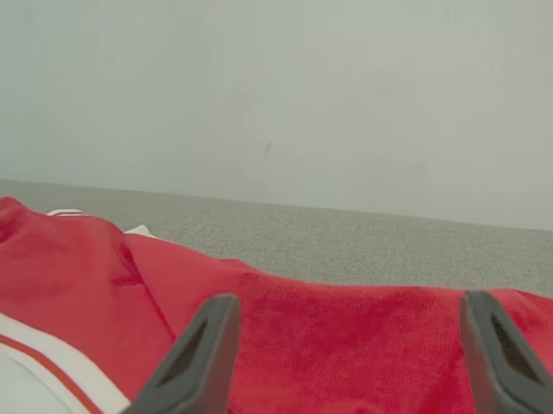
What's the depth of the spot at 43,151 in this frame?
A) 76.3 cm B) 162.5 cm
A
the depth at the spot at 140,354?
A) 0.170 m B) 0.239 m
B
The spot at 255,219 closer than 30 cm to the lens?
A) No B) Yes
A
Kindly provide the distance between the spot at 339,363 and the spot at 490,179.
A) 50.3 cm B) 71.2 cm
A
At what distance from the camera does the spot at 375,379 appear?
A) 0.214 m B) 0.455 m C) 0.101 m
A
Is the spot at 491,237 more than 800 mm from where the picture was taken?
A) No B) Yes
A
